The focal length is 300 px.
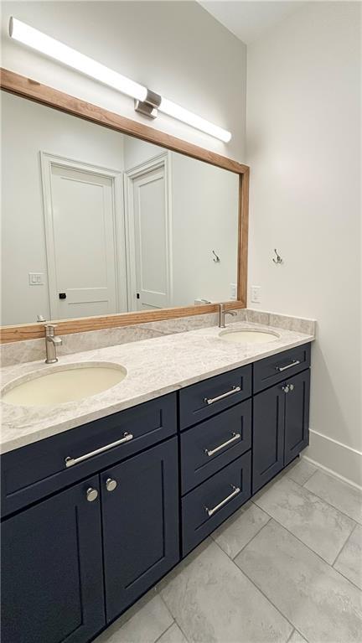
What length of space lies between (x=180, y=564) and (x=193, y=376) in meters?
0.82

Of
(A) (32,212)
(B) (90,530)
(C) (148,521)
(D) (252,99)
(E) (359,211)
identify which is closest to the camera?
(B) (90,530)

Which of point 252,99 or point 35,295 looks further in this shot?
point 252,99

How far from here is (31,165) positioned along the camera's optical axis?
3.91 feet

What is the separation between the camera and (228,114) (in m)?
1.86

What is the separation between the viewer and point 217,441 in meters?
1.25

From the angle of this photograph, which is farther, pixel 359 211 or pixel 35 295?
pixel 359 211

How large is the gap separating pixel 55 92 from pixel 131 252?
0.71 meters

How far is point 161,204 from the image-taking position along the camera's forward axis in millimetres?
1668

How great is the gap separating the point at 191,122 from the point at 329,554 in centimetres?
218

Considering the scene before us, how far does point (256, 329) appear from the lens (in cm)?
191

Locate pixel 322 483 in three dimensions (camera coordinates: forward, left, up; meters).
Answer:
(1.71, -0.81, -0.93)

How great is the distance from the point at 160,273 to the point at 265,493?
4.42ft

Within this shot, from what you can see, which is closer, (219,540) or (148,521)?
(148,521)

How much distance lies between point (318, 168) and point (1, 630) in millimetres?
2205

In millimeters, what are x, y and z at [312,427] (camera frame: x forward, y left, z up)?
(1860, -819, -665)

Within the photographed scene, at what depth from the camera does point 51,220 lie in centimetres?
127

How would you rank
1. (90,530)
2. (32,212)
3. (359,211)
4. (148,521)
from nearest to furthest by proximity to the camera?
(90,530), (148,521), (32,212), (359,211)

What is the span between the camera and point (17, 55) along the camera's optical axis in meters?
1.08

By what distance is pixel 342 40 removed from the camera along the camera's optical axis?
1495 millimetres

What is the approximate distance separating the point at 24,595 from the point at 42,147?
1.49m

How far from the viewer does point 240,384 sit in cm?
132

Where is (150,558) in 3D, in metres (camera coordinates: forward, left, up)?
(1.04, 0.11, -0.83)
